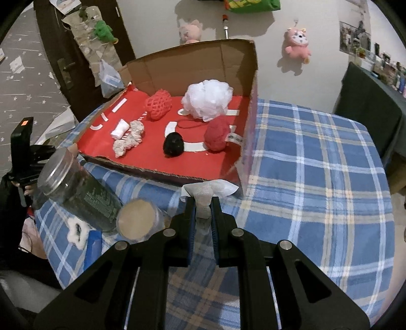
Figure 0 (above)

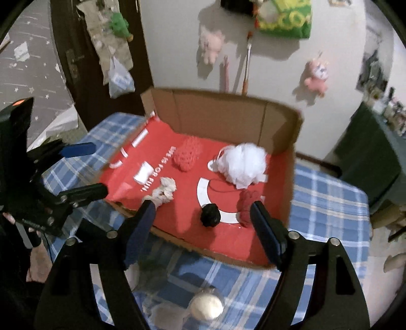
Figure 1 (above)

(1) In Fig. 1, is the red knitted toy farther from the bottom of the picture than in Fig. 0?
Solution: no
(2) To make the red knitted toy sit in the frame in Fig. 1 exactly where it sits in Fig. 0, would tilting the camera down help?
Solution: yes
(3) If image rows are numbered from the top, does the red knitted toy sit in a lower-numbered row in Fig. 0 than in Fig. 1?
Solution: yes
